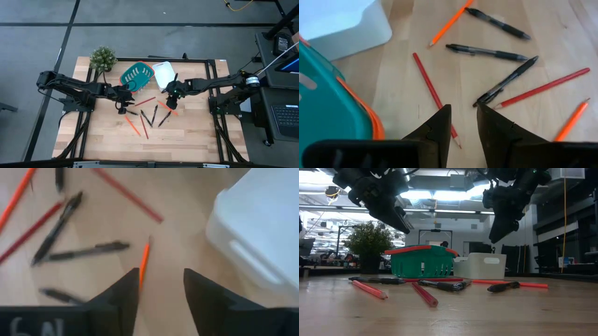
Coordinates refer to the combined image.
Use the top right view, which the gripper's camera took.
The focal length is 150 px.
In this wrist-cam shot, is the black pen at [507, 81] on the left or the right side of the fingers?
Right

distance gripper fingertips→the red pencil at [434, 97]? Roughly is fine.
5 in

Would moving the gripper 3 in in its pointing direction leave it still before the black pen at [507, 81]? (yes/no)
Yes

